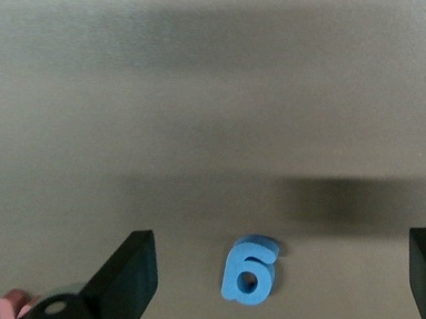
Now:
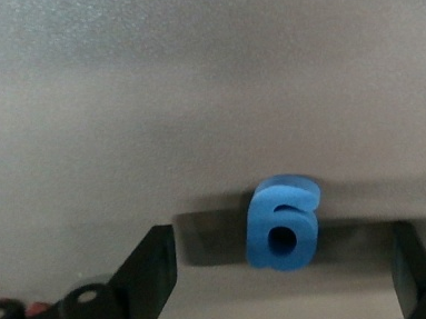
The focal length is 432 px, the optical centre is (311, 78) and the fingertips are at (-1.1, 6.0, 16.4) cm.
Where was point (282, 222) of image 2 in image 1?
[249, 269]
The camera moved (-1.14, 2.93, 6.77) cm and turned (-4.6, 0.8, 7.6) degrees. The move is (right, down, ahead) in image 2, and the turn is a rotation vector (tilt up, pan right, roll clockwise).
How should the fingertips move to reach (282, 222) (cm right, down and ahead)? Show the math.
Match in image 1: (249, 269)
Lens distortion: small
With the camera's turn undone = (249, 269) rotated by (4.6, -0.8, -7.6) degrees = (268, 236)
Shift in x = 268 - 282 = -14 px
Pixels from centre = 268 - 311 = -43 px
Depth = (focal length · move right - pixels from centre · move ahead) / shift = (432 · (-1.14) - (-43) · 6.77) / (-14) = (-492.48 - (-291.11)) / (-14) = -201.37 / (-14) = 14.4 cm
Right of the camera = (x - centre x) · depth / focal length = (282 - 311) · 14.4 / 432 = -1.0 cm
Down from the camera = (y - centre y) · depth / focal length = (222 - 78) · 14.4 / 432 = 4.8 cm
From the fingertips = (right, down, depth) - fingertips = (-1.0, 4.8, 14.4) - (-1.1, 6.0, 16.4) = (0.1, -1.2, -2.0) cm
If I closed now, would that point be between the fingertips? maybe
